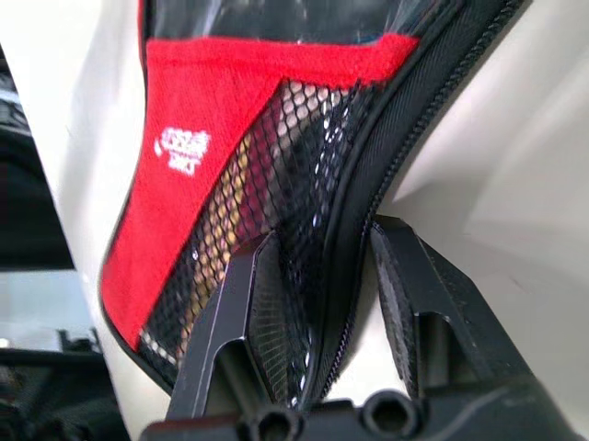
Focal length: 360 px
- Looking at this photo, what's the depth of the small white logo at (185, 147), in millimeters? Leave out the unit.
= 127
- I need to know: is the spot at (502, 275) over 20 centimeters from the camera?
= No
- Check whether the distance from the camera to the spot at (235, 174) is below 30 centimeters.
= Yes
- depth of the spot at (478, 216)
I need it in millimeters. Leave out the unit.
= 89
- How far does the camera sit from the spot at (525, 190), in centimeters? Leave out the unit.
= 8.4
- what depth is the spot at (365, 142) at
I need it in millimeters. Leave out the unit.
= 86
